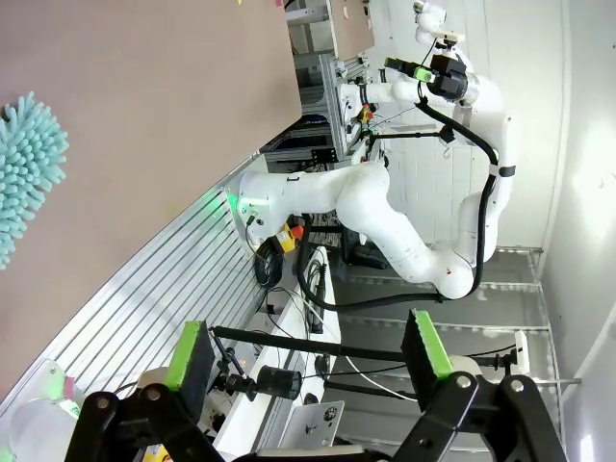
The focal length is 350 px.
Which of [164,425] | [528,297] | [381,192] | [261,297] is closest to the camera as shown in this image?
[164,425]

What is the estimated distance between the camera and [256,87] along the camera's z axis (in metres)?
0.743

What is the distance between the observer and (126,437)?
80 millimetres

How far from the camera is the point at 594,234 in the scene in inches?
93.60

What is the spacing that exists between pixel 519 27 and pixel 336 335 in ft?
10.437

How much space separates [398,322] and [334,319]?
193.7 cm

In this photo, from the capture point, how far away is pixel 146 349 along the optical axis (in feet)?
2.122

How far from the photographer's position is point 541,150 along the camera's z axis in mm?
3066

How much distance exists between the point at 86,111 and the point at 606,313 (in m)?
3.217

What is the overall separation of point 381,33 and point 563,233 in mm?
2801

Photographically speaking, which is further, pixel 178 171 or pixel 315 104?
pixel 315 104

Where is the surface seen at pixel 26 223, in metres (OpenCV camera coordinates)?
(-0.309, -0.014, 0.293)

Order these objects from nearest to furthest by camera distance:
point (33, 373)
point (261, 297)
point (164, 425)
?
1. point (164, 425)
2. point (33, 373)
3. point (261, 297)

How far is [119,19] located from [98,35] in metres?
0.047

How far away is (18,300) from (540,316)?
3.799 metres

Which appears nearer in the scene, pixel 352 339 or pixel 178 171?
pixel 178 171

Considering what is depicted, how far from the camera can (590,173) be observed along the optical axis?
94.58 inches

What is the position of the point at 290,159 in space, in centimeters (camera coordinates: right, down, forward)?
(-11.9, -47.6, 212.6)

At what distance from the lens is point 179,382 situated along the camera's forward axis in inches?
3.74

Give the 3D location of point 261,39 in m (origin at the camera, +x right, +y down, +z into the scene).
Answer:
(-0.115, -0.469, 0.740)

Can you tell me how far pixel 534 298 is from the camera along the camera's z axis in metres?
3.117

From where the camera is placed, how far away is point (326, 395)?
2760 millimetres

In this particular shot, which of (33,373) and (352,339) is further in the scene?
(352,339)
